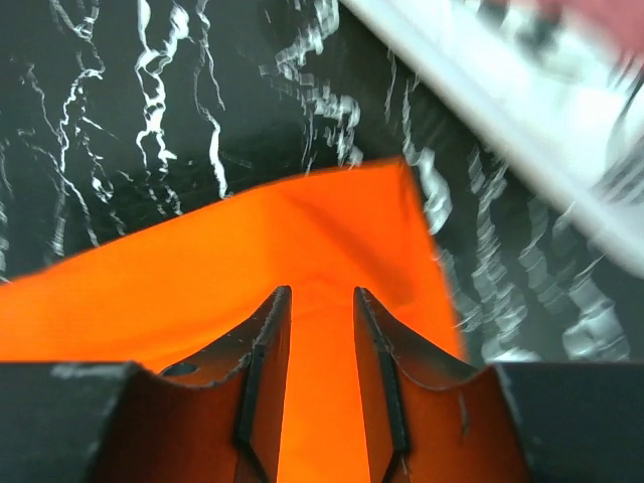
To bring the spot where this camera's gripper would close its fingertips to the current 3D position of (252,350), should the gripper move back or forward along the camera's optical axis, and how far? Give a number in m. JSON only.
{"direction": "back", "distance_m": 0.061}

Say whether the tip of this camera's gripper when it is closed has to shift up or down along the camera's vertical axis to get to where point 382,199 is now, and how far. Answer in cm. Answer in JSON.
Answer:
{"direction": "up", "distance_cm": 5.0}

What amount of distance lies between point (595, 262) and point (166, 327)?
0.299 metres

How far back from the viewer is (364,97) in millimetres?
272

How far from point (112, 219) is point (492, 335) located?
0.929 ft

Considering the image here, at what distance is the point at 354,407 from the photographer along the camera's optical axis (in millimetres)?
269

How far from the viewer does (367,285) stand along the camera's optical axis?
0.265 meters

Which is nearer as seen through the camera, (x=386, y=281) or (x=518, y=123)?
(x=518, y=123)

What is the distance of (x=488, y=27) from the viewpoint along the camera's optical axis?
218 mm

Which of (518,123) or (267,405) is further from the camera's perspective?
(518,123)

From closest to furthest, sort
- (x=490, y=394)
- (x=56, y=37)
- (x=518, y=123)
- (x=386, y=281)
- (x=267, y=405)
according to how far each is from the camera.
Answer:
(x=490, y=394) < (x=267, y=405) < (x=518, y=123) < (x=386, y=281) < (x=56, y=37)

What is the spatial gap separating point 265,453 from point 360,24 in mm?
274

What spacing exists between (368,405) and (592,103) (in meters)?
0.197

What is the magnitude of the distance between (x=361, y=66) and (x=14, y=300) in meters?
0.305

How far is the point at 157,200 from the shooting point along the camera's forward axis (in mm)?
285

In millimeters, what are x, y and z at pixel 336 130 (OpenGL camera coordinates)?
(7, 80, -274)

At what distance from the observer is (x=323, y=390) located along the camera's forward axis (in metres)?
0.270

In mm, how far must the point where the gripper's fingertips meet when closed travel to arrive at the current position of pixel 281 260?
125

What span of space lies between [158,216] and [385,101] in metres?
0.181

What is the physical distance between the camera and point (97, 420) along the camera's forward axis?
3.2 centimetres

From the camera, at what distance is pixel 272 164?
278 mm

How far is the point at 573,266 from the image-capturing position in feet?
0.863

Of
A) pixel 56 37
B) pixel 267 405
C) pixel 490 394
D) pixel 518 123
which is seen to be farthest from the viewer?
pixel 56 37

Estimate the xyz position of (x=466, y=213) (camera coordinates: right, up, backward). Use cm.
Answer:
(9.6, 2.2, -26.8)

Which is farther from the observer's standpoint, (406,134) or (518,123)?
(406,134)

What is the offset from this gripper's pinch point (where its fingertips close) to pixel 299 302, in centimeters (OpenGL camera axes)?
(-1.6, -1.9, -12.0)

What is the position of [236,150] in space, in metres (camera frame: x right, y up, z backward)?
(-0.063, 0.068, -0.280)
